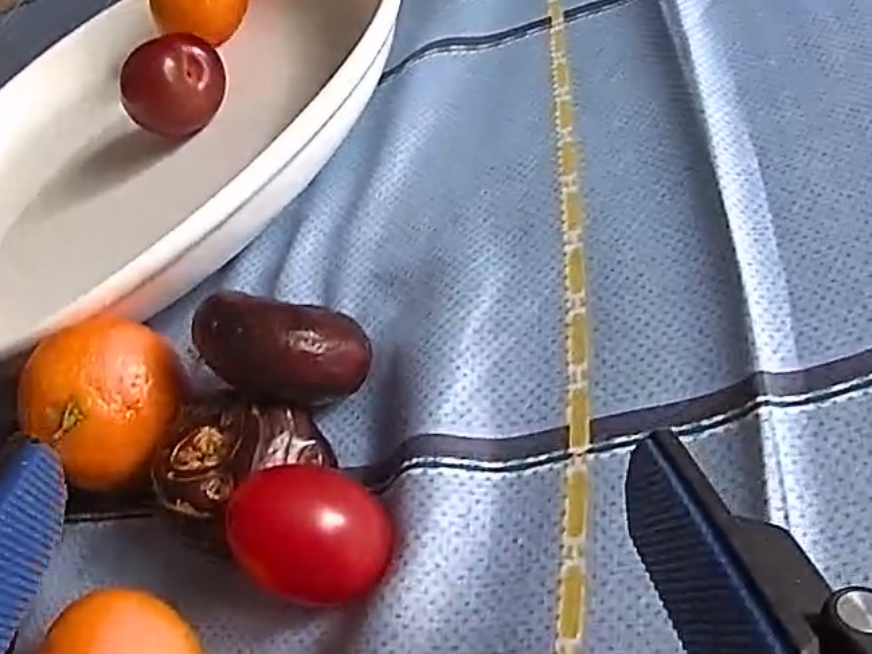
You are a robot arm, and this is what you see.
The width across the red tomato seen at (309,535) works out to 3.2 cm.
Between the white plate and the red tomato seen at (309,535), the one lying at greater depth is the white plate.
